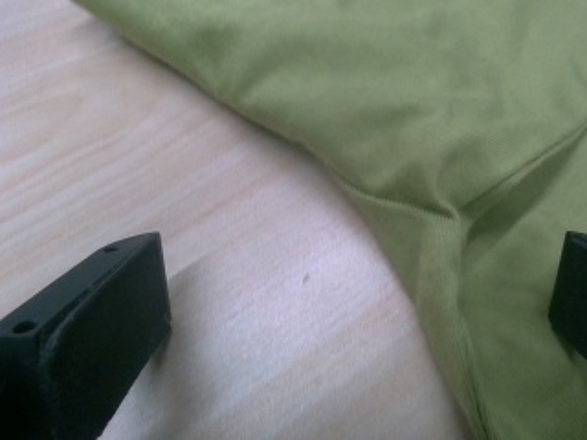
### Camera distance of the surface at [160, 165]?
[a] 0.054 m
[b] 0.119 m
[b] 0.119 m

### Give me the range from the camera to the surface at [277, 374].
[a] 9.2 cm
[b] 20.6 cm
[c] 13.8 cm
[a] 9.2 cm

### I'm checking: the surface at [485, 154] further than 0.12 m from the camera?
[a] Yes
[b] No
[b] No

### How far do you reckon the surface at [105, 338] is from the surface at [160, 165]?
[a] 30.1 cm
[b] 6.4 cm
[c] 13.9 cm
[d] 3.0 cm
[b] 6.4 cm

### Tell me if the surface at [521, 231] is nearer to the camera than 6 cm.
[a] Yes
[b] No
[b] No

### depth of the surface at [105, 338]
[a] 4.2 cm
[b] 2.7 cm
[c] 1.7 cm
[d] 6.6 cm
[d] 6.6 cm

